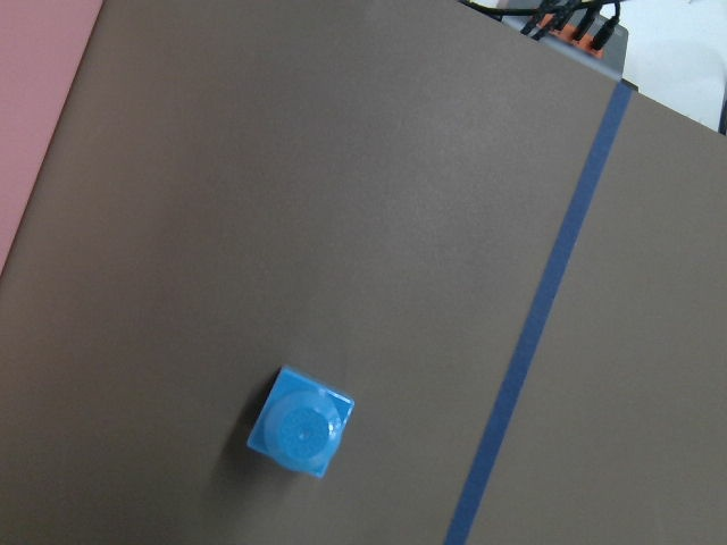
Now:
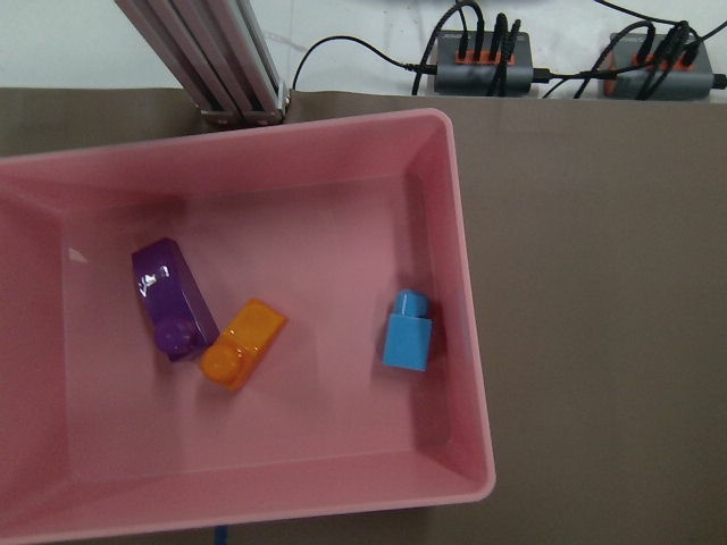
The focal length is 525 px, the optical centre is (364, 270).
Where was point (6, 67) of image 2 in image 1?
out of view
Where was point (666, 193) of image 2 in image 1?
[479, 169]
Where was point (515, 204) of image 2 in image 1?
[243, 86]
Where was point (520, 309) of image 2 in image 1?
[174, 250]
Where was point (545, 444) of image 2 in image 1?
[108, 489]
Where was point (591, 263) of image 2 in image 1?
[321, 225]
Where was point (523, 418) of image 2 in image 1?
[90, 431]
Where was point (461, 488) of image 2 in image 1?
out of view
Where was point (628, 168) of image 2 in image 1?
[440, 110]
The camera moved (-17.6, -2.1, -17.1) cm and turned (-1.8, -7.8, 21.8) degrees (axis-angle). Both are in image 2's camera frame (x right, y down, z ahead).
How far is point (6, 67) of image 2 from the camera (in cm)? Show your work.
Match in image 1: out of view, so can't triangulate
Depth ≈ 57.0 cm
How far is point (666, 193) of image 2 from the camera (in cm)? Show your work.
Match in image 1: (479, 169)
Lens distortion: small
Without the rotation = (479, 169) rotated by (1.8, 7.8, -21.8) degrees = (504, 97)
Shift in x = 504 − 666 = -162 px
Pixels from centre = 504 − 364 = 140 px
Depth = (focal length × move right − pixels from centre × move ahead) / shift = (525 × (-17.6) − 140 × (-17.1)) / (-162) = (-9240 − (-2394)) / (-162) = -6846 / (-162) = 42.3 cm
